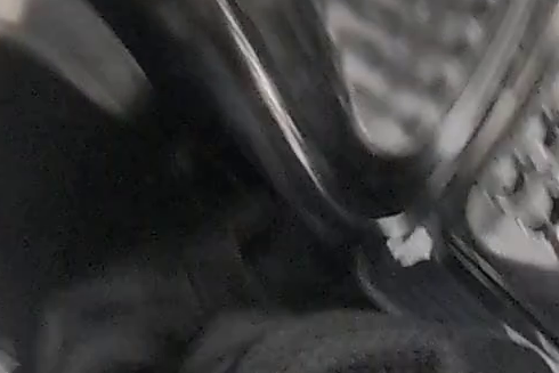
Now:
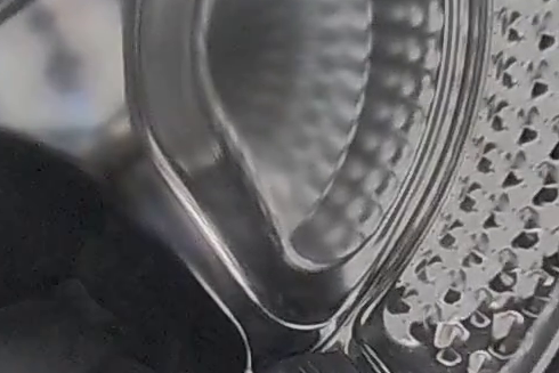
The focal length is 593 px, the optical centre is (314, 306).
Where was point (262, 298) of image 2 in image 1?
[331, 188]
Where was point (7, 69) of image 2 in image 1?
out of view
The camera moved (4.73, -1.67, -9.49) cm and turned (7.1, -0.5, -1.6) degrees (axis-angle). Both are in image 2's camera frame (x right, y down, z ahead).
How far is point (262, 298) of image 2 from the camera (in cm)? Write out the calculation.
Same point in image 1: (331, 188)
Lens distortion: small
Without the rotation = (331, 188) rotated by (-7.1, 0.5, 1.6) degrees = (338, 263)
Shift in x = 338 - 262 = 76 px
Pixels from centre = 338 - 314 = 24 px
Depth = (focal length × move right - pixels from centre × move ahead) / shift = (593 × 4.73 - 24 × (-9.49)) / 76 = (2804.89 - (-227.76)) / 76 = 3032.65 / 76 = 39.9 cm
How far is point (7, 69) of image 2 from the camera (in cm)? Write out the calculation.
Same point in image 1: out of view, so can't triangulate
Estimated depth ≈ 26.2 cm
